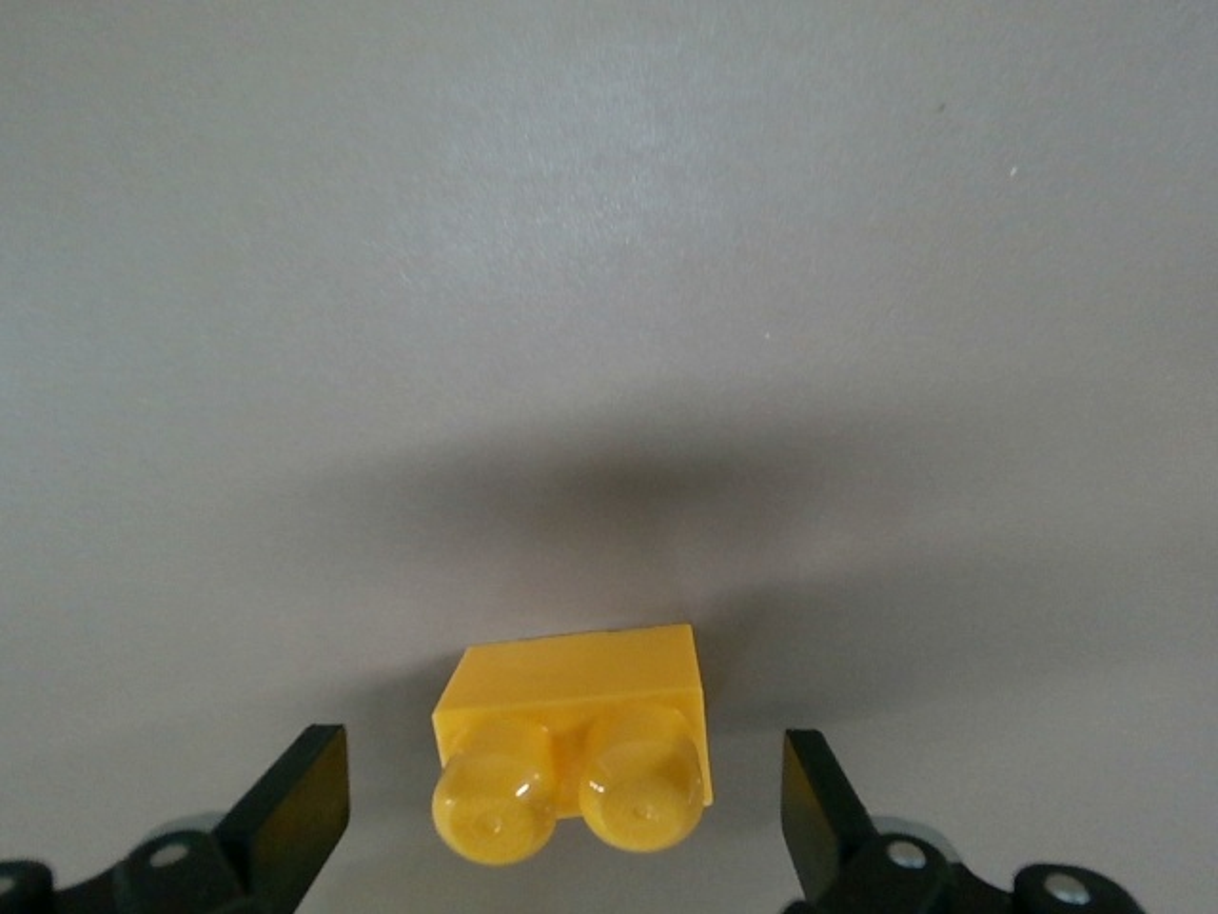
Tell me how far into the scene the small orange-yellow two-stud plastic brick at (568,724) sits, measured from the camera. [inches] It's 6.7 in away.
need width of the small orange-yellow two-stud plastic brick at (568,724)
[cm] Probably around 6.1 cm.
